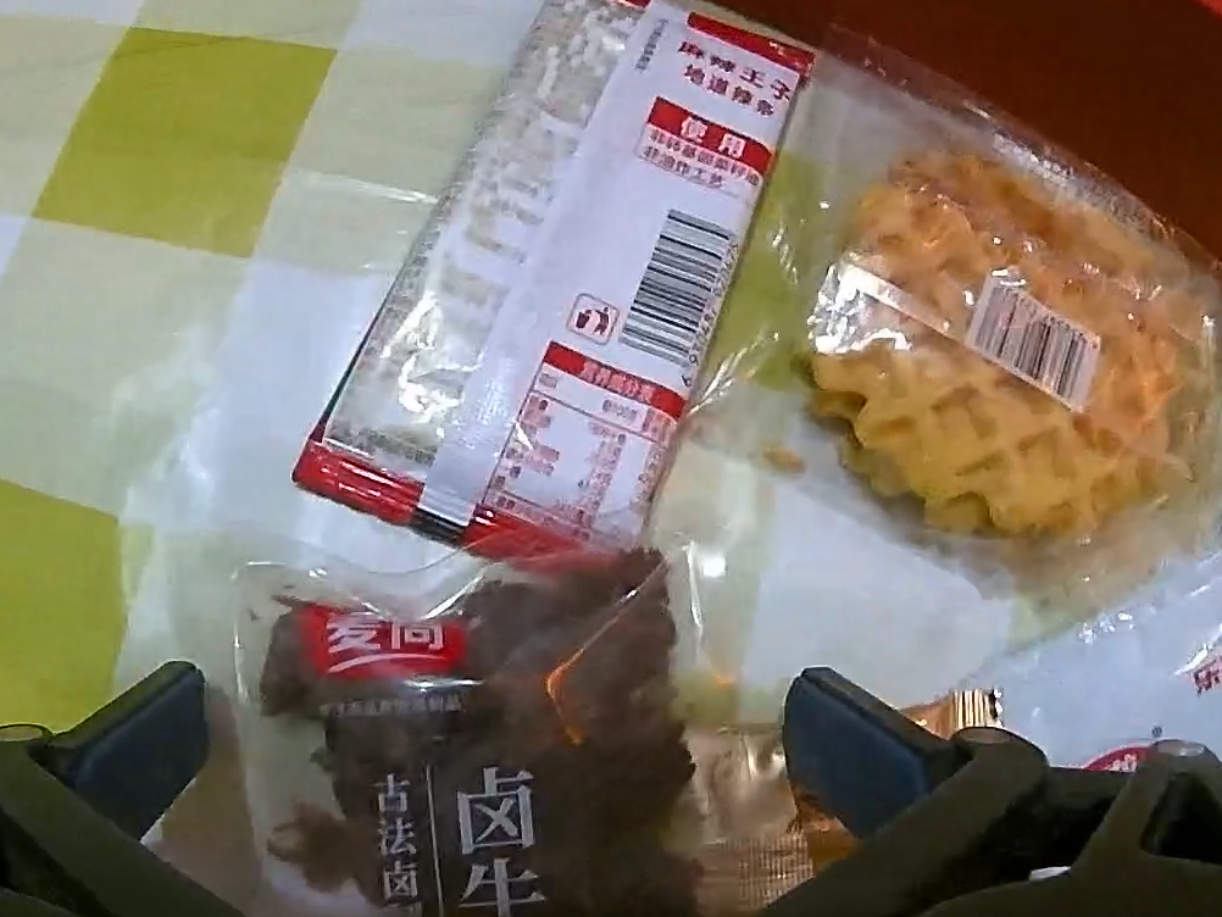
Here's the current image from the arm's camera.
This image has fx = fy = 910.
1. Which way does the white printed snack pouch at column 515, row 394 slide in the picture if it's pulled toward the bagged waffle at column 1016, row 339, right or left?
Right.
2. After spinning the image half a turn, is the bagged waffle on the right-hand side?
No.
